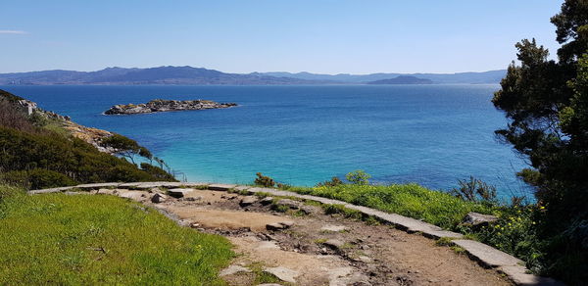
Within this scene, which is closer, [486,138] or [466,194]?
[466,194]

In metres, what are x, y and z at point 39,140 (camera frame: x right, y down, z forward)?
(-9.78, -0.09, 16.05)

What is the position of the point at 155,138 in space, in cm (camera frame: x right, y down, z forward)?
(-1751, -56, 5269)

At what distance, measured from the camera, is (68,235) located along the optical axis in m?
7.15

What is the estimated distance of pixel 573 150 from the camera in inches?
313

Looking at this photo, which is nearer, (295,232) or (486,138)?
(295,232)

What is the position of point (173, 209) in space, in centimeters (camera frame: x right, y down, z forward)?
(-312, 172, 1085)

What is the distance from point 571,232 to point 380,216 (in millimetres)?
3585

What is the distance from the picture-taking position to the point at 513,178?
32.4 m

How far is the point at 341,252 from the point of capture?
7.25 metres

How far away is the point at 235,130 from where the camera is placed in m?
62.8

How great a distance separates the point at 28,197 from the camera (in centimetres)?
1016

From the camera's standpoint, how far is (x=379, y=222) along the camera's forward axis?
898 centimetres

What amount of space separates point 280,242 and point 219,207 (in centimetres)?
369

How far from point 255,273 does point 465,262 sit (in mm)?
3282

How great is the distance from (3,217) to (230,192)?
18.8ft

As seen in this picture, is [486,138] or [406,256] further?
[486,138]

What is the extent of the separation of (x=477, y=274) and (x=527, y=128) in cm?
1182

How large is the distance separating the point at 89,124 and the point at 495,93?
64.7m

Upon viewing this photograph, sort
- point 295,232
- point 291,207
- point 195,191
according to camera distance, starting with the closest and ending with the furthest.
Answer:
point 295,232 < point 291,207 < point 195,191

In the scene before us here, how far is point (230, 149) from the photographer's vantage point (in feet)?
150

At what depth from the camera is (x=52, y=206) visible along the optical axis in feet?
30.5

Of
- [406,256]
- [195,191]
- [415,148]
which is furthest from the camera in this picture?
[415,148]
